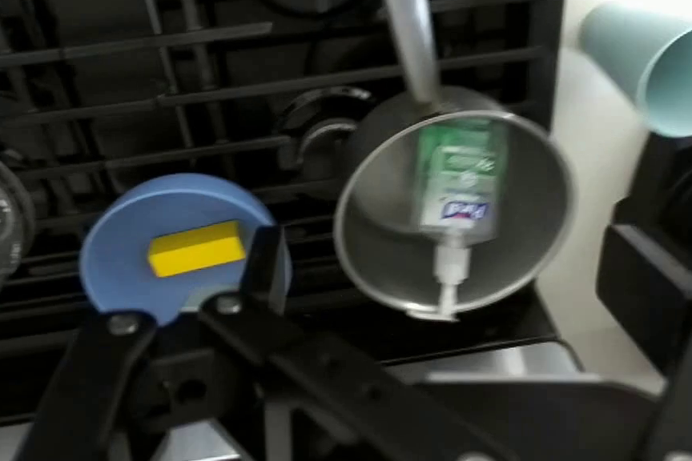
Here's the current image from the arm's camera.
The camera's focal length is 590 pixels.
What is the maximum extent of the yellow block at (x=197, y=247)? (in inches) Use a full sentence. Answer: Taking its longest dimension, the yellow block at (x=197, y=247) measures about 3.3 in.
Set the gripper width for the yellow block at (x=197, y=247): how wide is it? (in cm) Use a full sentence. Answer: Side to side, the width of the yellow block at (x=197, y=247) is about 3.8 cm.
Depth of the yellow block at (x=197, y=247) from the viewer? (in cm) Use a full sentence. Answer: From the viewpoint of this photo, the yellow block at (x=197, y=247) is 52.9 cm away.
